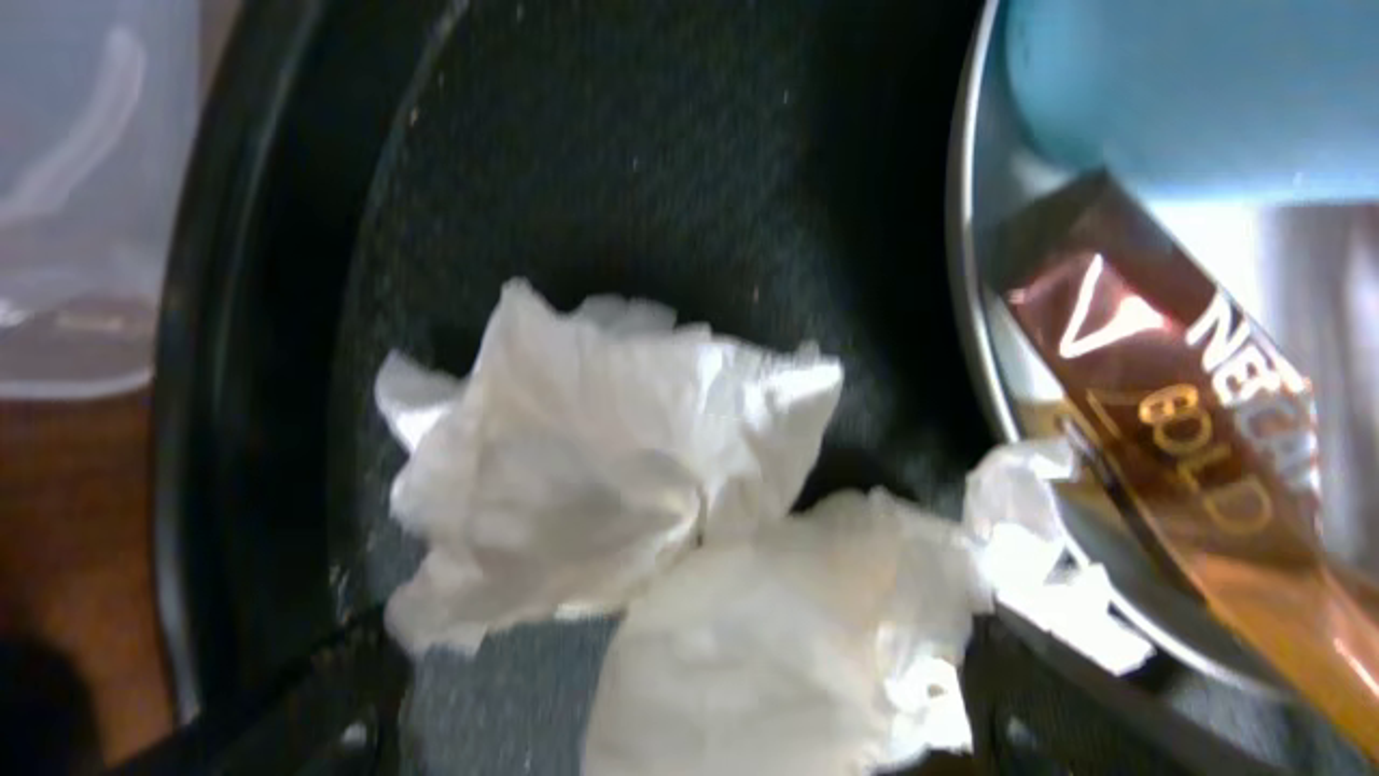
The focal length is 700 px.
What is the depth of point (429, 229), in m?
0.113
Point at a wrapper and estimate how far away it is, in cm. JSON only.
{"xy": [1190, 423], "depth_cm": 11.2}
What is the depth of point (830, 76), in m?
0.122
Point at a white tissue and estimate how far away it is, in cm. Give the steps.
Pixel: (619, 440)
Endpoints: (401, 471), (817, 447)
Size in the image = sqrt((817 - 401)^2 + (471 - 447)^2) = 417 px
True size: about 5.7 cm
Distance from the camera = focal length * true size / size in the image = 700 * 5.7 / 417 = 9.6 cm
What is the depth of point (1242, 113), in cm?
8.4
